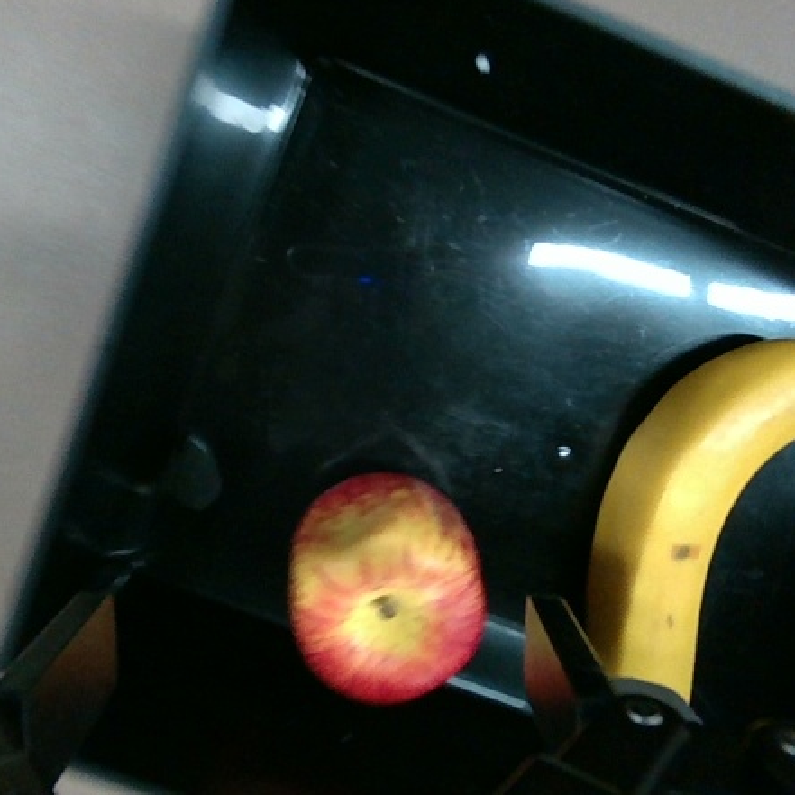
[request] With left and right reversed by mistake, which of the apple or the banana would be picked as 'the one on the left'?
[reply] the banana
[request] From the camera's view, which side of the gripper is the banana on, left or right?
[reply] right
